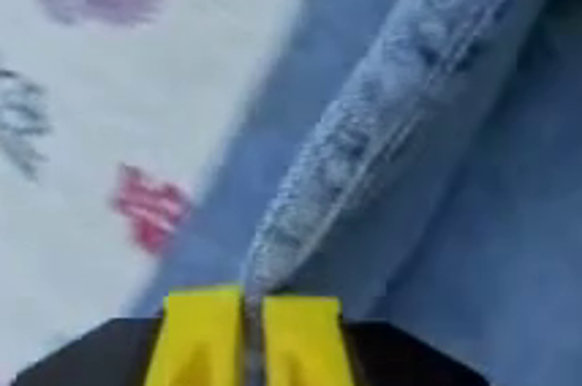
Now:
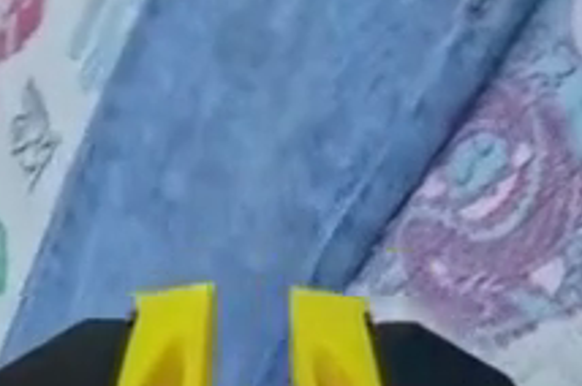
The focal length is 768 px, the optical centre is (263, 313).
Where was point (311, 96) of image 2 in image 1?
out of view
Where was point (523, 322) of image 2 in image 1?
out of view
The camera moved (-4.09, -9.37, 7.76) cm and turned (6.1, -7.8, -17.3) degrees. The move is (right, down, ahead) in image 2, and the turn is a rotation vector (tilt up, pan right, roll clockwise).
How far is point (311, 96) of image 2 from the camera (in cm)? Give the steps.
Match in image 1: out of view, so can't triangulate
Depth by eye ≈ 26.1 cm
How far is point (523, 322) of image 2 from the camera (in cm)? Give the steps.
Match in image 1: out of view, so can't triangulate
Depth by eye ≈ 20.6 cm
